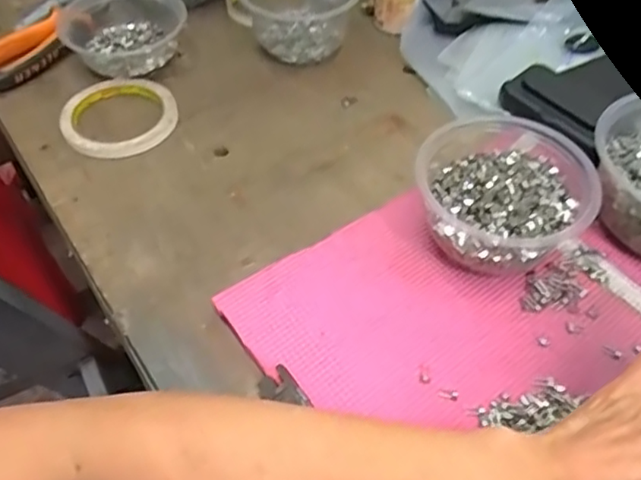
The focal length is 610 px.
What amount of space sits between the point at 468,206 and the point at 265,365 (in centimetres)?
16.8

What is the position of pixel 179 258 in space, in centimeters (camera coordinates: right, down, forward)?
(-10.2, 1.3, 44.1)

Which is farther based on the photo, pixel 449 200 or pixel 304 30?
pixel 304 30

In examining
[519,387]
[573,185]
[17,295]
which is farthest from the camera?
[17,295]

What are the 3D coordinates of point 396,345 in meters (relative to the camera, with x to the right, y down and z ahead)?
(0.048, 0.067, 0.383)

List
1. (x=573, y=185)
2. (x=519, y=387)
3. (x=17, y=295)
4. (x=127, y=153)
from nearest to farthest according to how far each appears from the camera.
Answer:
1. (x=519, y=387)
2. (x=573, y=185)
3. (x=127, y=153)
4. (x=17, y=295)

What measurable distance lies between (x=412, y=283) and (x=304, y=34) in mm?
305

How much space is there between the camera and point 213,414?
0.279 m

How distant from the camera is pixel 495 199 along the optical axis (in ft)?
1.325

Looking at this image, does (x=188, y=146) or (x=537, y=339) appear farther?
(x=188, y=146)

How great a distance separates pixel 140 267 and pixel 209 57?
0.264 m

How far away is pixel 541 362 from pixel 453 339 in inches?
2.14

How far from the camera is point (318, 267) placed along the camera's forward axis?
42.1 centimetres

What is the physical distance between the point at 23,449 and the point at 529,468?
217 millimetres

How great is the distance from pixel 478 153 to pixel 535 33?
0.233 metres

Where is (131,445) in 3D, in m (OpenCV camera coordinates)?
(-0.082, 0.089, 0.264)

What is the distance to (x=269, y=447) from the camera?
0.896 ft

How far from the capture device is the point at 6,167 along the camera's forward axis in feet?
4.467

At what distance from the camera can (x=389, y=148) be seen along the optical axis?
1.703 feet

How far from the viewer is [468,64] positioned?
0.571 m

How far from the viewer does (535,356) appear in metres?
0.377

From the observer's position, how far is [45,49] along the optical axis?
1.863ft

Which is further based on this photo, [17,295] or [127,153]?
[17,295]
